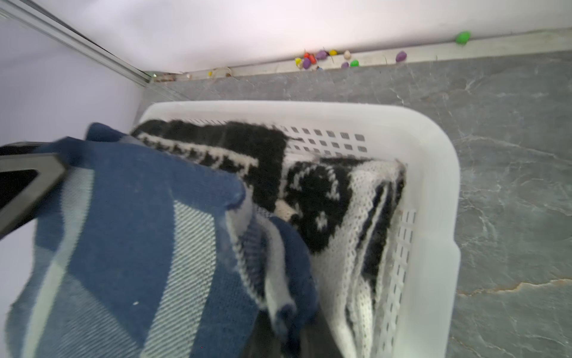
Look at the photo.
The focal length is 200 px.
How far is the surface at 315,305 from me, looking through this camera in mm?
73 mm
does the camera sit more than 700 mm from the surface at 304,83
no
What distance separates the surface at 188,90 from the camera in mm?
425 mm
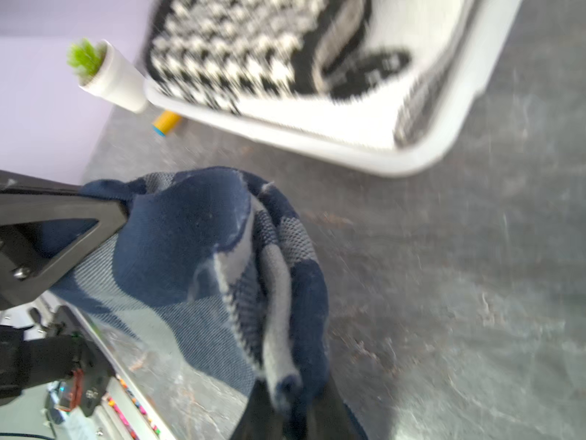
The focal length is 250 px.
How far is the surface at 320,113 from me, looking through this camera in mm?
180 mm
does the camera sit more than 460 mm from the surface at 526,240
no
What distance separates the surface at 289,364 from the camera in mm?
70 mm
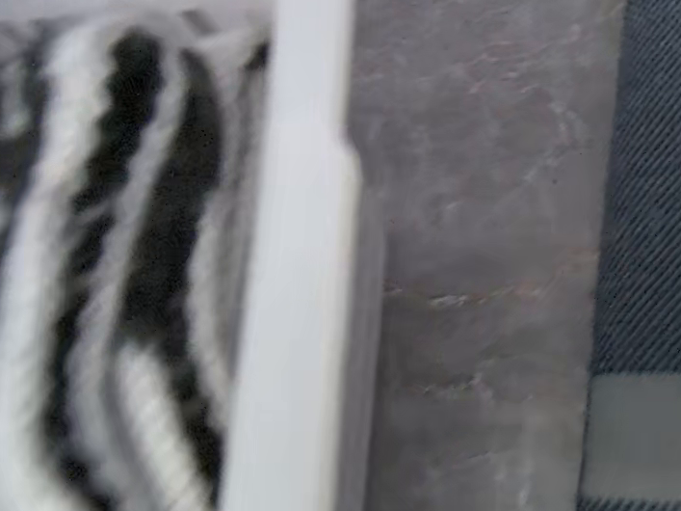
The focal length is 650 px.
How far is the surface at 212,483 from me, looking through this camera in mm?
123 mm
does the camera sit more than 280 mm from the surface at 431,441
no
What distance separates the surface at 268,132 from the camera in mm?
125 mm
